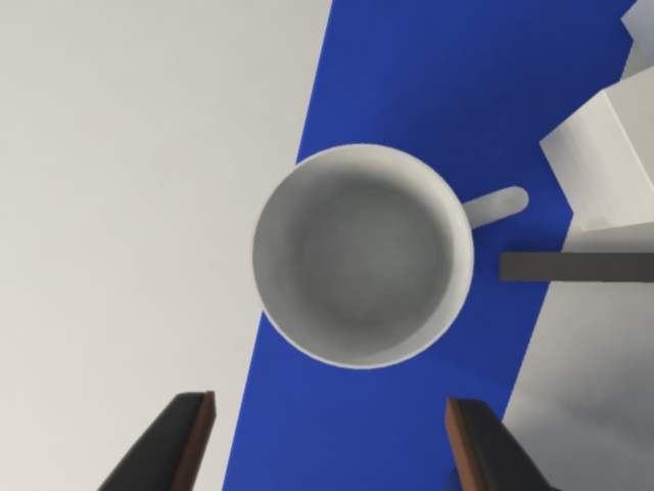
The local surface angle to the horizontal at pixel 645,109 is 0 deg.
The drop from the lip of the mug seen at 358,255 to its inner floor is 71 millimeters.
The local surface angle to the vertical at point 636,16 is 0 deg.
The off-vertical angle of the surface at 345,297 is 90 deg.
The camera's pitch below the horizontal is 82 deg.
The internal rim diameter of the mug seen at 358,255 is 78 millimeters.
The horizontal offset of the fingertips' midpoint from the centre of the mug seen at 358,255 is 32 millimeters.
